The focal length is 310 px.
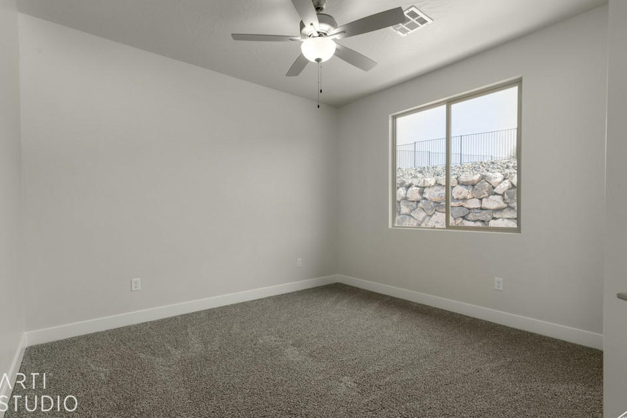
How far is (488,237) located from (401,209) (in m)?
1.15

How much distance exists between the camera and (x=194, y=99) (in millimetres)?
3309

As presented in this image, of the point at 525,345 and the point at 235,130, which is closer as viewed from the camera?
the point at 525,345

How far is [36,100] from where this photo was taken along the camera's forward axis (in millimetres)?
2445

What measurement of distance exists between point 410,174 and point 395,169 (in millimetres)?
233

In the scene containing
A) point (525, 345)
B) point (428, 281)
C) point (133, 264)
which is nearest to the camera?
point (525, 345)

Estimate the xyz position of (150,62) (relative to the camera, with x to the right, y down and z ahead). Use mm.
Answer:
(-1595, -1429, 3032)

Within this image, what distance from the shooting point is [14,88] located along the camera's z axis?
2.15m

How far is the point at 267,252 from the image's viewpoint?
3892mm

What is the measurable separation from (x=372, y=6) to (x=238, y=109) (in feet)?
6.16

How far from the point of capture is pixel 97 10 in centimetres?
236

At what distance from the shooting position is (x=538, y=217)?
2.70m

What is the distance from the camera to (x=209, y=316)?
121 inches

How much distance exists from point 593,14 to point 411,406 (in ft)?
10.1

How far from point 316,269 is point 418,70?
2814mm

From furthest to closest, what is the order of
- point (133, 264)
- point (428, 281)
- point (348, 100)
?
1. point (348, 100)
2. point (428, 281)
3. point (133, 264)

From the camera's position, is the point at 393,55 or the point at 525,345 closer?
the point at 525,345

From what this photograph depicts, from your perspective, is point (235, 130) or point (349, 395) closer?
point (349, 395)

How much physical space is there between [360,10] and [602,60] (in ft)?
6.09

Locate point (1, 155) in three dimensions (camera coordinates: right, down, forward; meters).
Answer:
(-1.77, -0.30, 1.73)

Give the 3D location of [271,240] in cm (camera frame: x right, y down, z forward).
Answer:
(-53, 41, 394)

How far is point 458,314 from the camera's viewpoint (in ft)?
10.5

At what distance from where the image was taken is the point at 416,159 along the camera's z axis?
3805 millimetres
